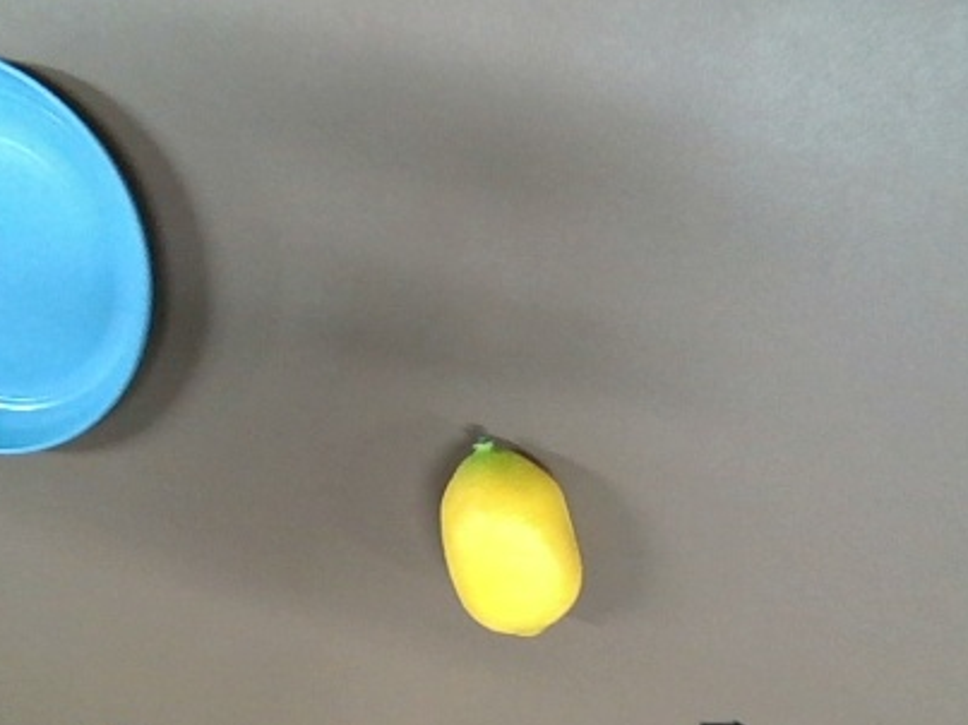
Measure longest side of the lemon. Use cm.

9.1 cm.

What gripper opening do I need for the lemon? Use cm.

5.8 cm.

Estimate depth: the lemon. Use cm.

40.3 cm.

